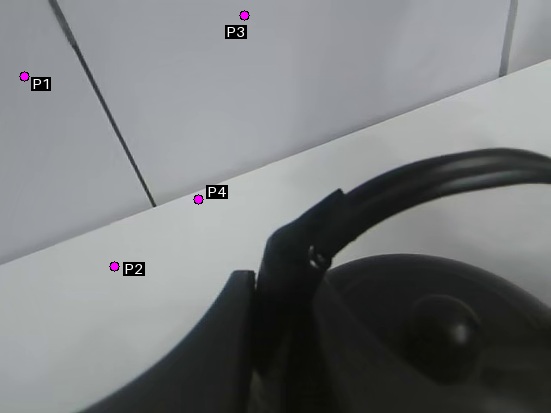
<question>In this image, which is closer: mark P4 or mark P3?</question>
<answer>mark P3</answer>
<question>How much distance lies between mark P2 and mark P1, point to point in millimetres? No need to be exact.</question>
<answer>182</answer>
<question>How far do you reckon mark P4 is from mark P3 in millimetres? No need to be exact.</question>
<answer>191</answer>
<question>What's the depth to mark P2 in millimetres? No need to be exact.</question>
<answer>491</answer>
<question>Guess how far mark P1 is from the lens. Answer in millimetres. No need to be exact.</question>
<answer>436</answer>
